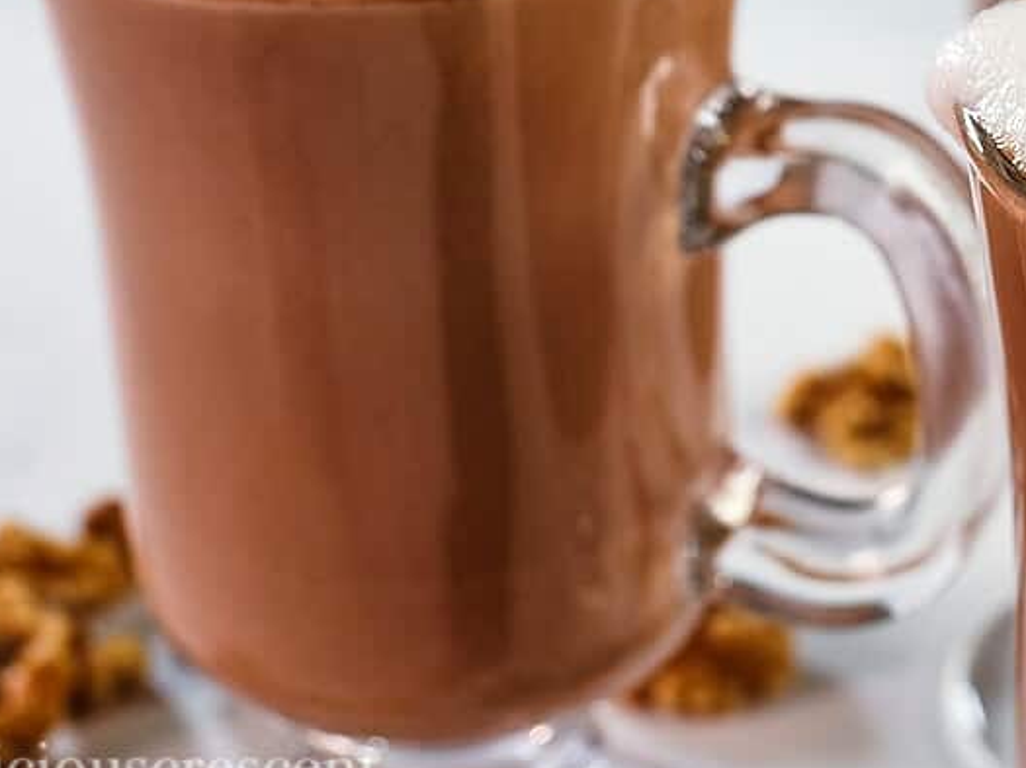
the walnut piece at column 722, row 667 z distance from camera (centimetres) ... 51.7
